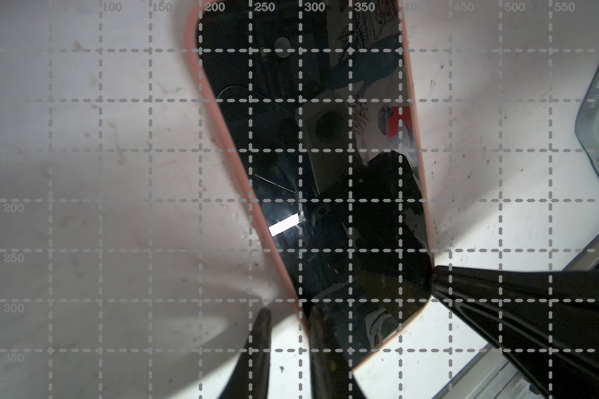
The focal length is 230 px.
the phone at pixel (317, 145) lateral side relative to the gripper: Right.
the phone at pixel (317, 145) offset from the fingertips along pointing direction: 2.2 centimetres.
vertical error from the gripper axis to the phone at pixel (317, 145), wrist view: 6.2 centimetres up.
